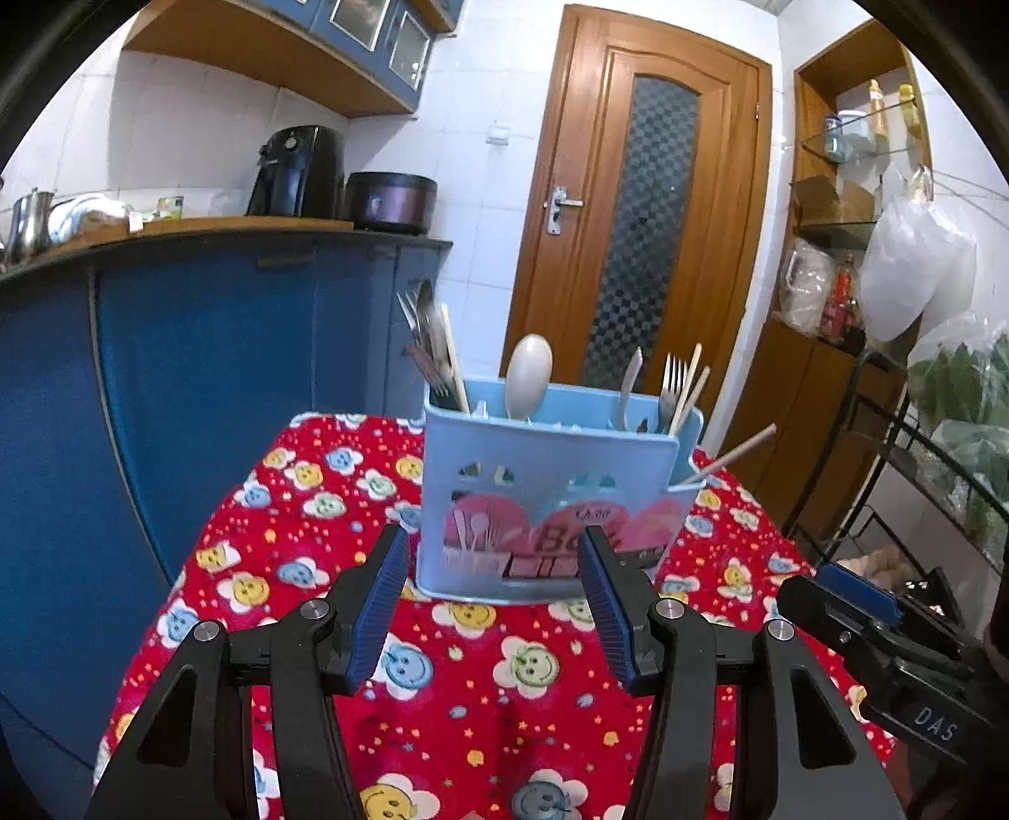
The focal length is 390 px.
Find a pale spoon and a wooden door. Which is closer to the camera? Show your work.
Pale spoon: at (528, 375), depth: about 24.3 cm
Wooden door: at (637, 221), depth: about 116.9 cm
Compare the depths: 24.3 < 116.9
Answer: pale spoon
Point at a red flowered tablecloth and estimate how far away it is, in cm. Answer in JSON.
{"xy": [303, 529], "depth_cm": 28.3}
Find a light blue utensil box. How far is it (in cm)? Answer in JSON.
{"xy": [555, 491], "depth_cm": 21.5}
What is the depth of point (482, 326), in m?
1.448
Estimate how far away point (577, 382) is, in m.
1.447
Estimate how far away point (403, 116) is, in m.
1.117
